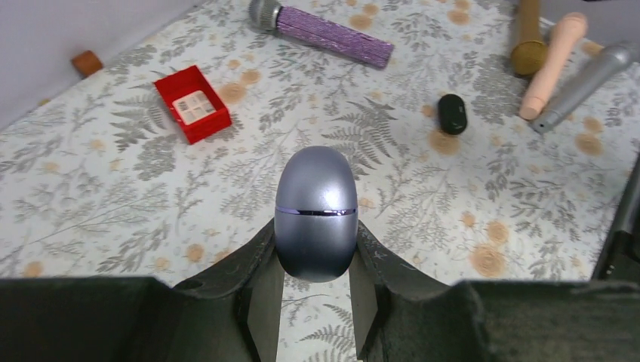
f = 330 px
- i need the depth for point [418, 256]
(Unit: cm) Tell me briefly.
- Around 39 cm.
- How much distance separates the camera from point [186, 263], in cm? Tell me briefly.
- Depth: 37 cm.
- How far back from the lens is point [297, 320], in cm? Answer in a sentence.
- It's roughly 35 cm from the lens.
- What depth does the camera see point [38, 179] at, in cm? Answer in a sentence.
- The depth is 40 cm.
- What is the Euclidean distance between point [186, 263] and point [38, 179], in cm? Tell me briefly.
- Somewhere around 22 cm.
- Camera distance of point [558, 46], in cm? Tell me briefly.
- 51 cm, roughly.
